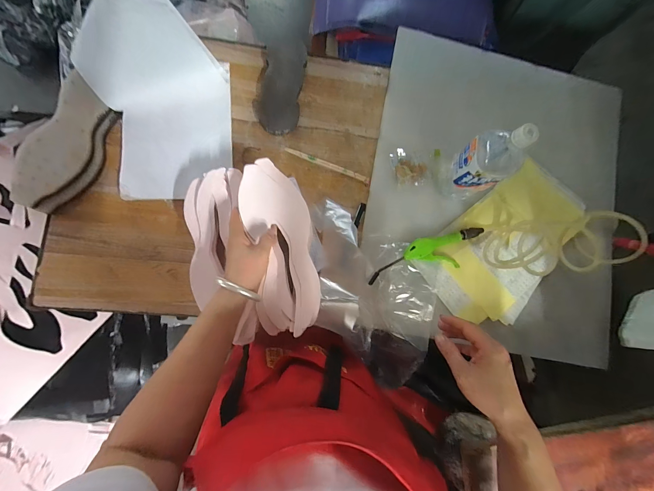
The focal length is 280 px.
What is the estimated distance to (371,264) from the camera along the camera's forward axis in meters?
0.567

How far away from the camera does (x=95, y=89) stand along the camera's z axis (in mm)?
523

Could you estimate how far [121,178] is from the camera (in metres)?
0.537

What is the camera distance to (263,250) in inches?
15.33

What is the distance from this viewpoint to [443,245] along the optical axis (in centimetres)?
57.1

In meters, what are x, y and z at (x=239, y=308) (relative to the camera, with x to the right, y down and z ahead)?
(-0.114, 0.082, 0.366)

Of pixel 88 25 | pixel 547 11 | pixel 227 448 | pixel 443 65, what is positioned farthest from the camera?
pixel 547 11

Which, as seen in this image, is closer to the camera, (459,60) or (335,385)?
(335,385)

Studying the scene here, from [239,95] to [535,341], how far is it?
0.817 metres

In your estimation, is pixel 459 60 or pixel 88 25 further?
pixel 459 60

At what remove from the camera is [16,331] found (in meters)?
0.738

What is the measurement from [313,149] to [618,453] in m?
0.694

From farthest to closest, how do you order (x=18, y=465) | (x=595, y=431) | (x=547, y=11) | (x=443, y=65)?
(x=547, y=11), (x=18, y=465), (x=443, y=65), (x=595, y=431)

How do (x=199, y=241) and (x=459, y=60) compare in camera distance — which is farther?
(x=459, y=60)

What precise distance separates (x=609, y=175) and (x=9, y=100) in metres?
2.114

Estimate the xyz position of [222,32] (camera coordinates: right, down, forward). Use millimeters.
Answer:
(-303, -621, 816)

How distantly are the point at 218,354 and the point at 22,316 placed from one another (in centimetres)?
78.6

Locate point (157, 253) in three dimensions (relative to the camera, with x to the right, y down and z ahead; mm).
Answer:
(-333, 16, 552)

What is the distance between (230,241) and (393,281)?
13.50 inches

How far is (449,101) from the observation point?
2.320 ft

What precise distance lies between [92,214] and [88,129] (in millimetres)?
156

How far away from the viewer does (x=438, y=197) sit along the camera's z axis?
602 millimetres

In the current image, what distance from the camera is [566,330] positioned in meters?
0.582
